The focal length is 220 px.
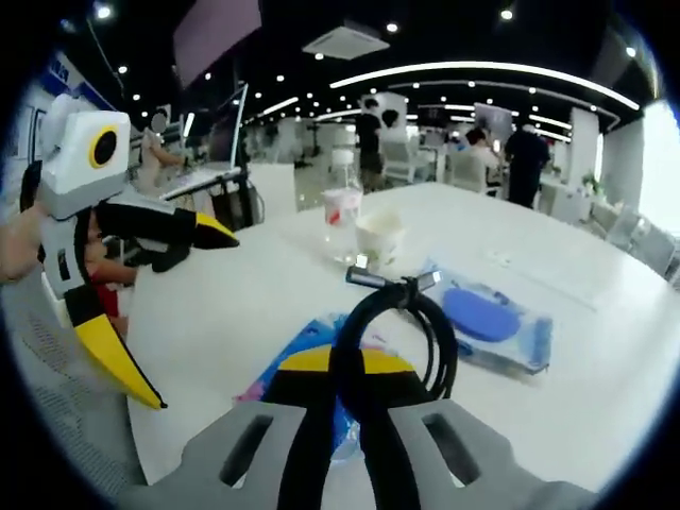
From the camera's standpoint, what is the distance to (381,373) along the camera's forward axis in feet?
0.26

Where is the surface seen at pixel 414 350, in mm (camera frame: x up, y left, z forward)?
(-103, -71, 208)

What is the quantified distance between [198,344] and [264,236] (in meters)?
0.30

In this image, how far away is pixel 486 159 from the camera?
190.1 cm

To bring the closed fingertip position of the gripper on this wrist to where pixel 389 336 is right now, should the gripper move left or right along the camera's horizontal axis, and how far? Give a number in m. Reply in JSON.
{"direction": "right", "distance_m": 0.036}

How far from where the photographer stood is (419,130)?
120.81 inches

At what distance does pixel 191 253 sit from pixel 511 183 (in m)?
2.72

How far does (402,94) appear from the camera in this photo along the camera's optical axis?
433.1cm

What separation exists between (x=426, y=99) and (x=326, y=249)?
5622 mm

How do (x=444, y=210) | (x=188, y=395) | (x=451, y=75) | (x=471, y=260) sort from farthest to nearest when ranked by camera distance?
(x=451, y=75) > (x=444, y=210) > (x=471, y=260) > (x=188, y=395)

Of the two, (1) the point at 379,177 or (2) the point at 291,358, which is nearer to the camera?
(2) the point at 291,358

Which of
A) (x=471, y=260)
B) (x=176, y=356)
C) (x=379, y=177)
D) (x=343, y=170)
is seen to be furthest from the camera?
(x=379, y=177)

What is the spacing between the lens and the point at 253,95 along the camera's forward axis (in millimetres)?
3727

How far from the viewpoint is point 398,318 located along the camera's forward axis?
0.25m

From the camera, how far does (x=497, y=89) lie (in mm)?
3296

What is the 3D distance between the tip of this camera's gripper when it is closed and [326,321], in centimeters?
13.0

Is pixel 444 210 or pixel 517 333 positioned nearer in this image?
pixel 517 333

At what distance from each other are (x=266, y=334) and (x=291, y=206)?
6.574ft

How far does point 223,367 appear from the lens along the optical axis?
0.18 metres

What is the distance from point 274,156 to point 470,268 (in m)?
5.01

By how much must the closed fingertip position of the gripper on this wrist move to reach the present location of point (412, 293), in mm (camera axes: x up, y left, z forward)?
(27, -32, 12)

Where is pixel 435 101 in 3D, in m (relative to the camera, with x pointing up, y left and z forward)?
(3.543, -2.133, 4.214)

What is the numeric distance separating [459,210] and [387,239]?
46.2cm

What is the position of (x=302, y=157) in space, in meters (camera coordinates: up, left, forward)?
(2.098, 0.983, 4.765)

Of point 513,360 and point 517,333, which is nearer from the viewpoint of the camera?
point 513,360

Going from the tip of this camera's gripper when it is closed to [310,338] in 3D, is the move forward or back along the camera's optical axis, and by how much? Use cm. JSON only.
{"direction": "forward", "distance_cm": 8.4}

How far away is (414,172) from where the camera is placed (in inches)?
104.00
